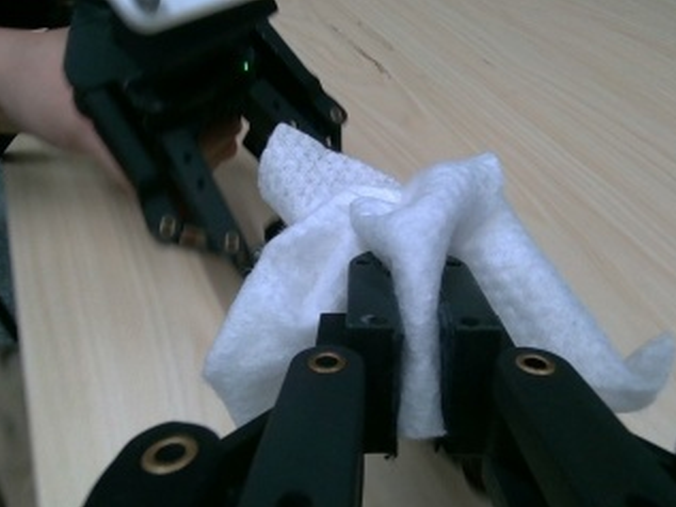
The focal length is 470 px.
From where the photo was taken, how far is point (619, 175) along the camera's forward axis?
27.6 cm

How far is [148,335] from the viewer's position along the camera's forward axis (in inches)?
8.30

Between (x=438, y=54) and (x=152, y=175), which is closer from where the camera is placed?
(x=152, y=175)

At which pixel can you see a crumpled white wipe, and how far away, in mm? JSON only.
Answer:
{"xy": [333, 231], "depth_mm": 97}

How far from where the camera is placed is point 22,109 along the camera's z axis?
21.4cm

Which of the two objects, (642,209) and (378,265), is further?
(642,209)

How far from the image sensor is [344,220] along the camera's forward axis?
0.098 metres

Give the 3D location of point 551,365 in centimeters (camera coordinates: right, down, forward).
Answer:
(3.1, 1.6, 6.5)

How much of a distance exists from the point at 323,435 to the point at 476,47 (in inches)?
15.72

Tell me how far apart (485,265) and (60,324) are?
0.648ft

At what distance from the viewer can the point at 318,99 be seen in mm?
192

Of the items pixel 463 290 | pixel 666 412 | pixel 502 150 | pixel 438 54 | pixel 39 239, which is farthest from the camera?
pixel 438 54

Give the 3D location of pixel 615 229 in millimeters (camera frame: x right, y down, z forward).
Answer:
(153, -14, 248)

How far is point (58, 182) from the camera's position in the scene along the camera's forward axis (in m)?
0.279

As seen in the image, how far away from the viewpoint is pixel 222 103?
0.182m

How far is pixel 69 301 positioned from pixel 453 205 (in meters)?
0.202

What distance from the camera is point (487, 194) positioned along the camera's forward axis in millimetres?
100

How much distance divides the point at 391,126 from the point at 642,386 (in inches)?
9.71
